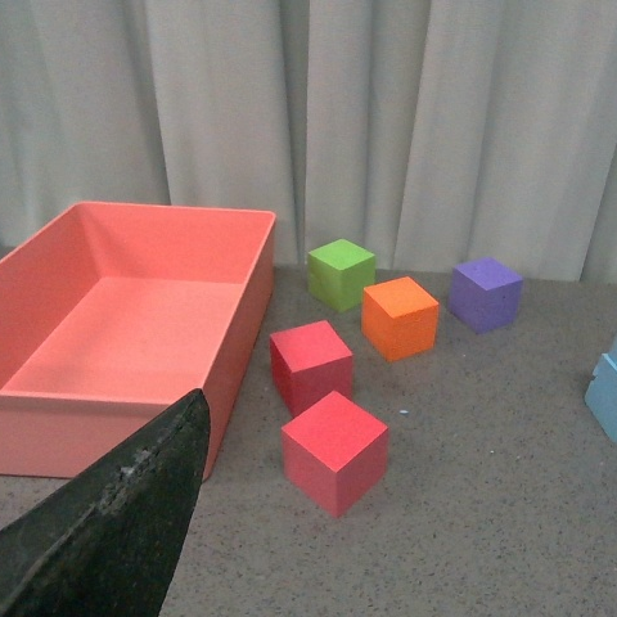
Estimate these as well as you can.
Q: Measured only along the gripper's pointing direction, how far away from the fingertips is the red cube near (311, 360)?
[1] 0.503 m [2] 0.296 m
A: [2]
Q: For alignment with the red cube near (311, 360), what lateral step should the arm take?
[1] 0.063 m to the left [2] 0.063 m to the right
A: [1]
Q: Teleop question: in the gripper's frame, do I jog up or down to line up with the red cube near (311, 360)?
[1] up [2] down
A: [2]
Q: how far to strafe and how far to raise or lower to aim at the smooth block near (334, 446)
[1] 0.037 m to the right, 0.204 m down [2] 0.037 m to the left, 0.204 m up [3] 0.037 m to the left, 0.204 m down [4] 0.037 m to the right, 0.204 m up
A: [3]
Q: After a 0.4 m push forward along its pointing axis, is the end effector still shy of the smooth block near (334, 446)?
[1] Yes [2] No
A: [2]
